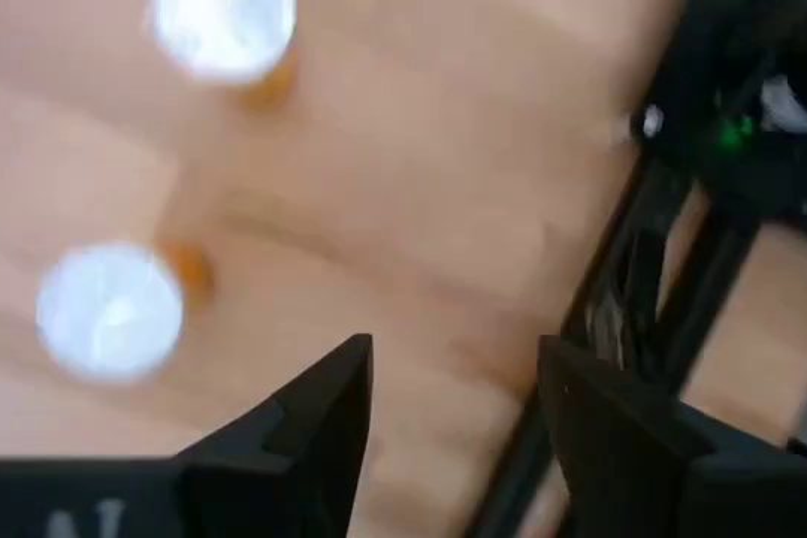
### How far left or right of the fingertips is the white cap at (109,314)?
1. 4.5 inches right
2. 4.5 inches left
2

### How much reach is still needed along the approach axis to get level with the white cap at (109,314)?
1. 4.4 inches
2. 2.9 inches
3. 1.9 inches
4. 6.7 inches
3

